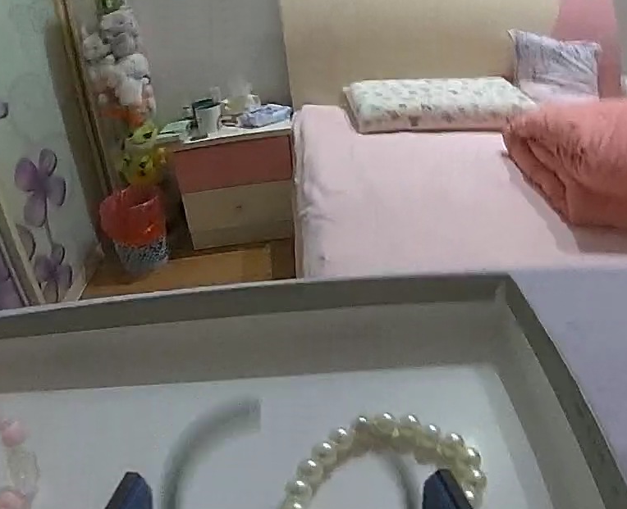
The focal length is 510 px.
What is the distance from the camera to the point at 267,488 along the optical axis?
0.164 m

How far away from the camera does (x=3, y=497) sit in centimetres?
16.2

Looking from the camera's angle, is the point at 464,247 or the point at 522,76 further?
the point at 522,76

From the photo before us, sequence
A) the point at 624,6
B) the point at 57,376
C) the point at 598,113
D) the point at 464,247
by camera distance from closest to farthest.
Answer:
the point at 57,376 → the point at 464,247 → the point at 598,113 → the point at 624,6

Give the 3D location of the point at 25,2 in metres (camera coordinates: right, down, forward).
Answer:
(-1.021, -1.000, 1.487)

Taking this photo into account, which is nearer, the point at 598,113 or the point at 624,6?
the point at 598,113

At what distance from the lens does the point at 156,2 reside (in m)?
1.825

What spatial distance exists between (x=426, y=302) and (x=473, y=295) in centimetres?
2.2

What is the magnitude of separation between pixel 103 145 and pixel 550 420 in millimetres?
2119

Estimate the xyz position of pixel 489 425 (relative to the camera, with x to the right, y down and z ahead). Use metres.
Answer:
(0.070, 0.064, 0.180)

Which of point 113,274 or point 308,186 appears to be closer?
point 308,186

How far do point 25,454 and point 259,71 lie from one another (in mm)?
1992

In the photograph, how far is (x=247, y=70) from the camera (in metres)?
1.981

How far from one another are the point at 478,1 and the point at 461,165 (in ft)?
3.160

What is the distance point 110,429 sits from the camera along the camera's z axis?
0.195 metres

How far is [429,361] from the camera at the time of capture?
0.709 ft

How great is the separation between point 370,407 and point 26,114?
1.751 meters

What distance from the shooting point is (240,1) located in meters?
1.852

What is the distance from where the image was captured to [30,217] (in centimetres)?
150.1

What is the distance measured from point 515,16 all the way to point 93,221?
195.8 cm

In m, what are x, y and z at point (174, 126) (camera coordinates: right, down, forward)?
(-0.539, -0.525, 1.917)

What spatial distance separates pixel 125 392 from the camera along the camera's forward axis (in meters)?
0.217

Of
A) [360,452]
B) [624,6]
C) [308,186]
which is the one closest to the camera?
[360,452]
